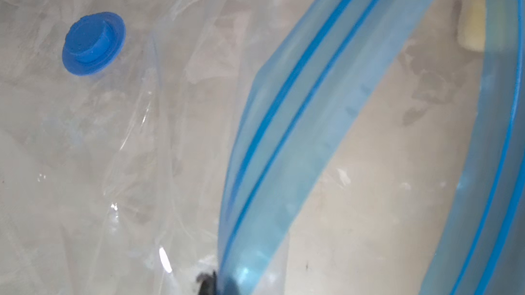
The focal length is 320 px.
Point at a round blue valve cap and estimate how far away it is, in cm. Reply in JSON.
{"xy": [96, 35], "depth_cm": 25.9}
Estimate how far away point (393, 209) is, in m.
0.299
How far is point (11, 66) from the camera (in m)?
0.258
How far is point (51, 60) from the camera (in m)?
0.264
